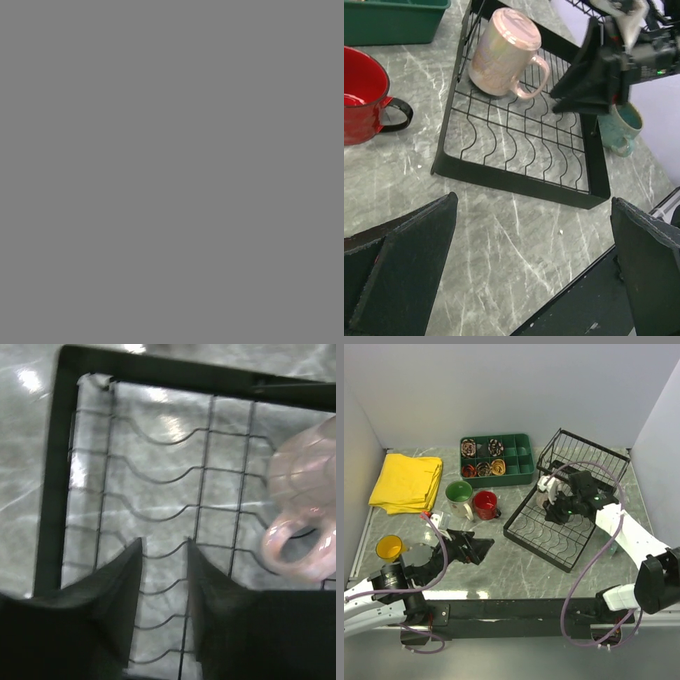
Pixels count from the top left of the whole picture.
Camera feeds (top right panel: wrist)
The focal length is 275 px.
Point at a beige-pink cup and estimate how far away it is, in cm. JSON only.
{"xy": [506, 52], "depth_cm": 42.9}
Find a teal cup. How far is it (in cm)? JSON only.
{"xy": [622, 126], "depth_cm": 57.8}
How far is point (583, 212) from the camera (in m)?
0.513
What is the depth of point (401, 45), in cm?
46.1
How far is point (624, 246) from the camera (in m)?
0.123
